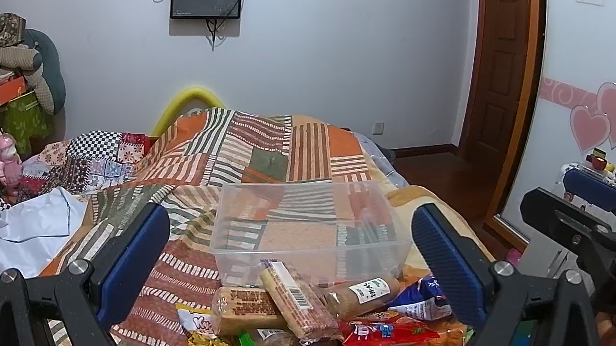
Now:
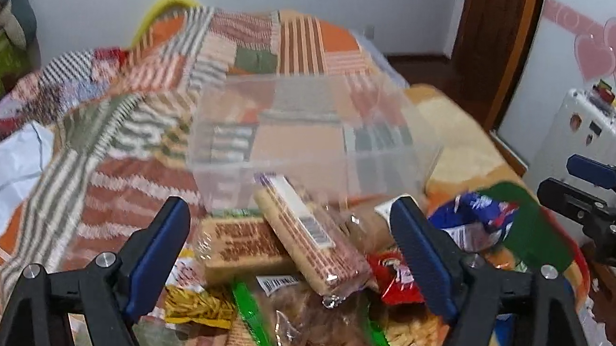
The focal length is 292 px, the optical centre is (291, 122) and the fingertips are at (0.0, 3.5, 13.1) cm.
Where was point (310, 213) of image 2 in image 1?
[298, 287]
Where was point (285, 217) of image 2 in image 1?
[279, 288]
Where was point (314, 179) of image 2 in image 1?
[309, 266]
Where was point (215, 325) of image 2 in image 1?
out of view
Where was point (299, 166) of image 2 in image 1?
[298, 255]
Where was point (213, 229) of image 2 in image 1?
[228, 294]
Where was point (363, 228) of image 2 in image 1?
[338, 299]
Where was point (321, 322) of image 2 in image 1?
out of view
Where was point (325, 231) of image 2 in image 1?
[307, 299]
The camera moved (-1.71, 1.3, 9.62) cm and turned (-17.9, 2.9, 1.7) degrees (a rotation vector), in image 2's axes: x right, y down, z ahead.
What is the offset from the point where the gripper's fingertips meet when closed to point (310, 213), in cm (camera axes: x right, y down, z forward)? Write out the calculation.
Match in image 1: (298, 287)
Lens distortion: too large to triangulate
Depth ≈ 19.6 cm
Right of the camera ≈ 1.3 cm
Down from the camera ≈ 6.4 cm
Offset = (right, down, depth) − fingertips = (1.3, 6.4, 19.6) − (0.0, 3.5, 13.1) = (1.3, 2.9, 6.5) cm
Between the fingers? no
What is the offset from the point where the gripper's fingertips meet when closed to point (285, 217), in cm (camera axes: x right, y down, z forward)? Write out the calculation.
Match in image 1: (279, 288)
Lens distortion: too large to triangulate
Depth ≈ 18.7 cm
Right of the camera ≈ -0.4 cm
Down from the camera ≈ 6.4 cm
Offset = (right, down, depth) − fingertips = (-0.4, 6.4, 18.7) − (0.0, 3.5, 13.1) = (-0.4, 2.9, 5.6) cm
Between the fingers? no
